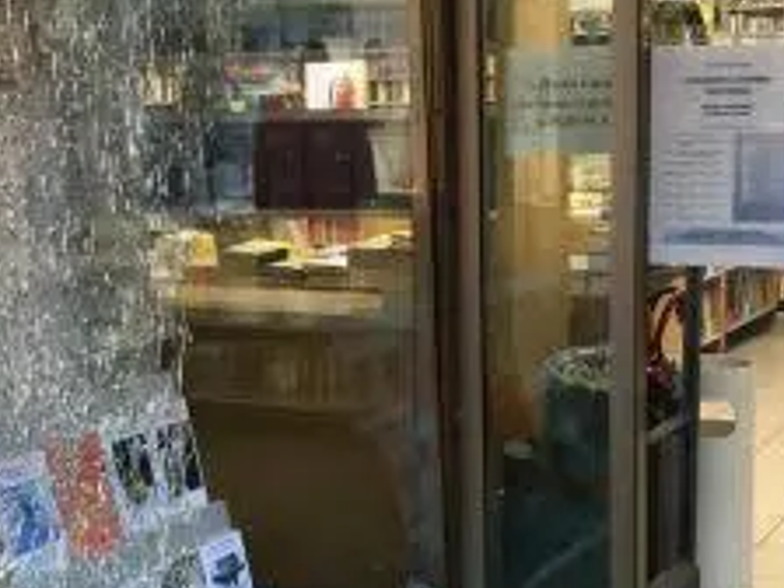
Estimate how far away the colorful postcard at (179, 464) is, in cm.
266.6
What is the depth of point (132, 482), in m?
2.56
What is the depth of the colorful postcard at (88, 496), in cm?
242.2
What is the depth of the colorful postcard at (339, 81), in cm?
339.1
